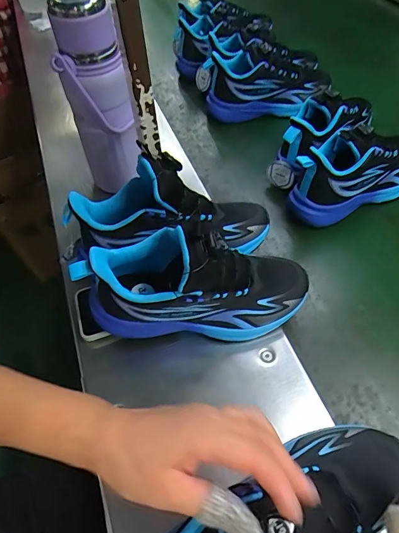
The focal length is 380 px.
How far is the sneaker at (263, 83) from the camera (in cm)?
74.3
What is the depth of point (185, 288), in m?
0.366
